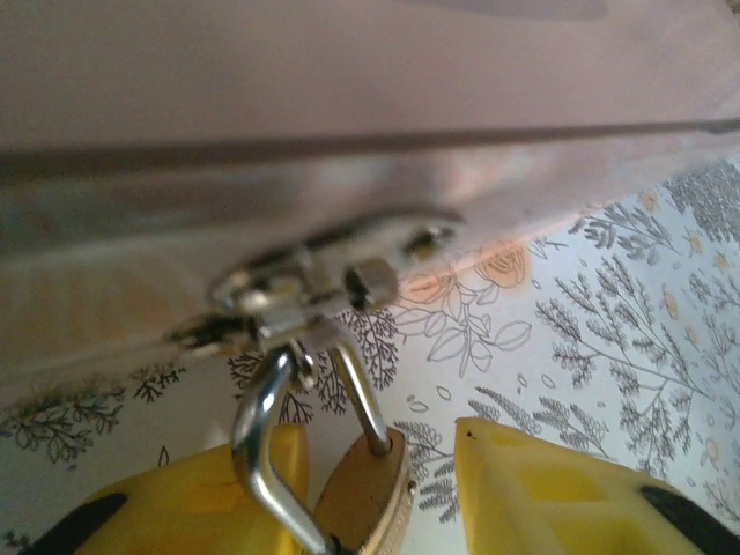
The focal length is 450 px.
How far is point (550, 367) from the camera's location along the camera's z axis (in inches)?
6.30

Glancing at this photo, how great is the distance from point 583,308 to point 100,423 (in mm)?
170

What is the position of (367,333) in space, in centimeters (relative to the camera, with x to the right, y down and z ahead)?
(-0.2, 1.5, 12.5)

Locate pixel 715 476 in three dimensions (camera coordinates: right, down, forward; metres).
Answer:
(0.147, 0.086, 0.193)

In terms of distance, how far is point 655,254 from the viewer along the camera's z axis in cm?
23.4

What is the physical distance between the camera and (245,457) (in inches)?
2.67

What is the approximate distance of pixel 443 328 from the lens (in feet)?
0.459

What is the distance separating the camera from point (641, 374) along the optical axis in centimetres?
18.9

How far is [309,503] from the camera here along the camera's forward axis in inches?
3.96

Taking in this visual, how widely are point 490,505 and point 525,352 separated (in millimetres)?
94

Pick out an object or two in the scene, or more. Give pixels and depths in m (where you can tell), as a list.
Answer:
- small silvery hasp (308, 304)
- padlock (368, 497): 0.087 m

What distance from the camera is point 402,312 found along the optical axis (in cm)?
13.4

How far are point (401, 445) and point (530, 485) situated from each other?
0.034m

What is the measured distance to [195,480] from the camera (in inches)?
2.80

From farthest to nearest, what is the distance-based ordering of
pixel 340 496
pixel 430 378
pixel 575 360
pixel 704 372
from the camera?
1. pixel 704 372
2. pixel 575 360
3. pixel 430 378
4. pixel 340 496

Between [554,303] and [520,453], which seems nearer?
[520,453]

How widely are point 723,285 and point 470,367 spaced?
0.222 m

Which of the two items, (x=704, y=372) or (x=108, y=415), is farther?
(x=704, y=372)
